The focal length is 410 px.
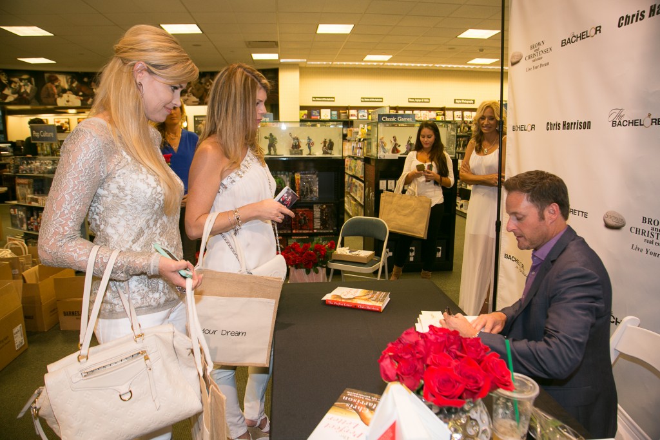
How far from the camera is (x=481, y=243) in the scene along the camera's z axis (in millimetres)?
3361

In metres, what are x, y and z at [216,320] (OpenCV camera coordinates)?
(-0.41, 0.36, 1.45)

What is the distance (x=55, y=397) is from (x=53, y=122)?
43.2ft

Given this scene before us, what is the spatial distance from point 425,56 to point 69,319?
9.28m

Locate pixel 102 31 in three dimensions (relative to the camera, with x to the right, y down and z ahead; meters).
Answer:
(-4.21, -3.48, 7.54)

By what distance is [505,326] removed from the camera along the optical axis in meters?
1.57

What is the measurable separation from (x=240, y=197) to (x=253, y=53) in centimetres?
874

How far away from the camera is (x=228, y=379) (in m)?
1.79

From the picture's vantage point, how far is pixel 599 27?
1.89 meters

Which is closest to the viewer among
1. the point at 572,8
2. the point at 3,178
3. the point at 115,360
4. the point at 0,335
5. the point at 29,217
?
the point at 115,360

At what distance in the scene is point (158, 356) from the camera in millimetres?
1077

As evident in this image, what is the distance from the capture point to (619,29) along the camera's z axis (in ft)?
5.83

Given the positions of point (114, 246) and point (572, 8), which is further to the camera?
point (572, 8)

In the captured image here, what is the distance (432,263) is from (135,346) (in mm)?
4269

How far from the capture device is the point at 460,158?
10.2m

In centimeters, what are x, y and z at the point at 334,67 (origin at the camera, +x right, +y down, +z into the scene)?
(12, -430, 1150)

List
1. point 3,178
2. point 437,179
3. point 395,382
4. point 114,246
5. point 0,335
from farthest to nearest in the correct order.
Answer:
point 3,178
point 437,179
point 0,335
point 114,246
point 395,382

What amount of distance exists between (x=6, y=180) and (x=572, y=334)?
560 inches

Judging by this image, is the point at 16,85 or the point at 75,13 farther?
the point at 16,85

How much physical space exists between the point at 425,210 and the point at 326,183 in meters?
1.25

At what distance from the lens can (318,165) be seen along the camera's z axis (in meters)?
4.61

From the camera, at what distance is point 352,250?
394cm
